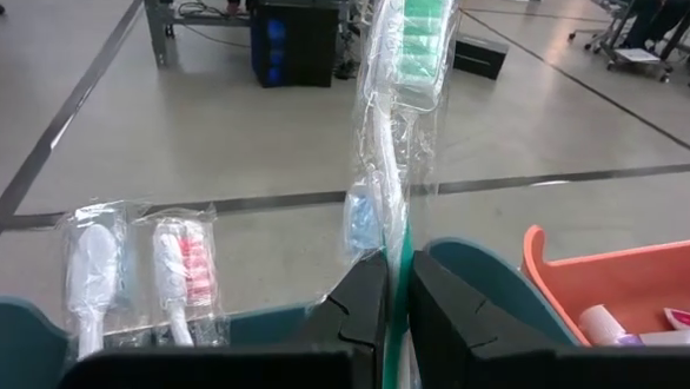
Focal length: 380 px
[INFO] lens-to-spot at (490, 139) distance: 215 cm
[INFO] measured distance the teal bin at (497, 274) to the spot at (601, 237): 176 cm
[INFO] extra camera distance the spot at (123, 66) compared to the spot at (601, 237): 77 cm
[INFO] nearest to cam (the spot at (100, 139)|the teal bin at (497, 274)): The teal bin at (497, 274)
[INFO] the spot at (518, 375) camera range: 4 cm
